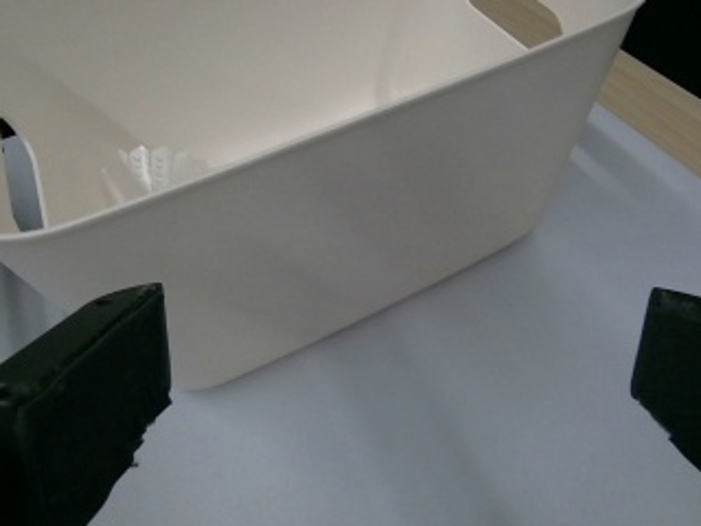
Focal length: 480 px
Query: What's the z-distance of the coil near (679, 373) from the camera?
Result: I can't see the coil here.
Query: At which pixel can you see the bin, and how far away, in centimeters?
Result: (349, 207), 17.1 centimeters
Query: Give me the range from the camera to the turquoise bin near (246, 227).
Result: I can't spot any turquoise bin.
